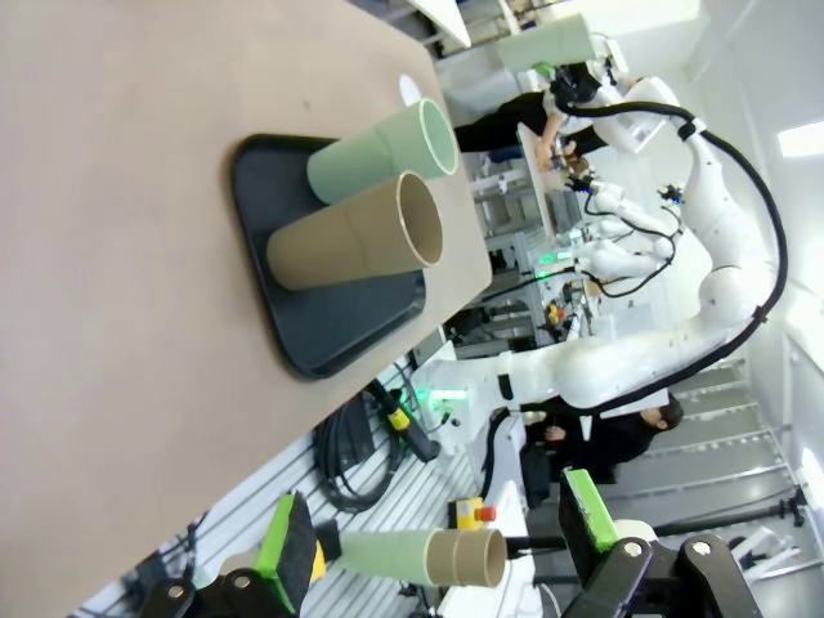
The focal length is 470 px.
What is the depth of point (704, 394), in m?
4.52
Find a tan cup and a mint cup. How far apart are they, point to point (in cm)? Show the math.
Tan cup: at (381, 232), depth ≈ 37.5 cm
Mint cup: at (413, 140), depth ≈ 44.8 cm
Offset in the image plane ≈ 11.1 cm
Depth offset = 44.8 - 37.5 = 7.3 cm
Total distance = sqrt(offset in the image plane^2 + depth offset^2) = sqrt(11.1^2 + 7.3^2) = 13.3 cm
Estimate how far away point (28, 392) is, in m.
0.22
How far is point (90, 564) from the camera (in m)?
0.23
